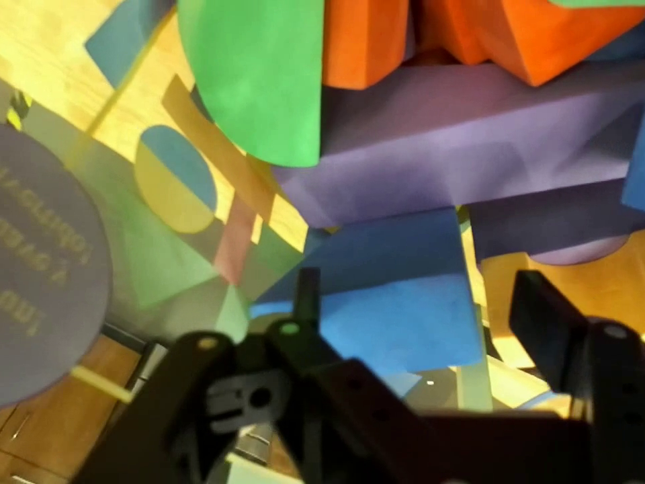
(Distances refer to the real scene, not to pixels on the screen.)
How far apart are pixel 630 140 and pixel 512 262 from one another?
0.222 ft

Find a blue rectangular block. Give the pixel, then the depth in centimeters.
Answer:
[383, 299], 15.6 centimeters

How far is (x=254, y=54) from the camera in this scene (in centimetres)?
15.3

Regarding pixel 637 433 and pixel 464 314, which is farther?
pixel 464 314

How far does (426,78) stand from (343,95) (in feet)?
0.105

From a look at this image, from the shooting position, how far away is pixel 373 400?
88mm

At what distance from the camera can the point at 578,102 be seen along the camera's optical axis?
5.73 inches

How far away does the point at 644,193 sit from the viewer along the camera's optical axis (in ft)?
0.444

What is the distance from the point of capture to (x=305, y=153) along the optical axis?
17.2 cm

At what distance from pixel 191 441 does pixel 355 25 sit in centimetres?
12.2

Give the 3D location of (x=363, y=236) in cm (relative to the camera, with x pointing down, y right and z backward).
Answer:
(-0.2, 1.5, -18.6)

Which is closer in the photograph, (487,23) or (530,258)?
(487,23)

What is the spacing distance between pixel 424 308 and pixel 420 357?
19mm

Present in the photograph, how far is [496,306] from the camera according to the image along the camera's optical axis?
196mm

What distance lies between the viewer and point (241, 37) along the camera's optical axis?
15.1cm

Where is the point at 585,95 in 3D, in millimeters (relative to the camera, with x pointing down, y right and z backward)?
(-43, 77, -144)

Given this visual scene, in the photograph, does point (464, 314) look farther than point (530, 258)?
No

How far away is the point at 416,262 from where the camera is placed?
16.0cm
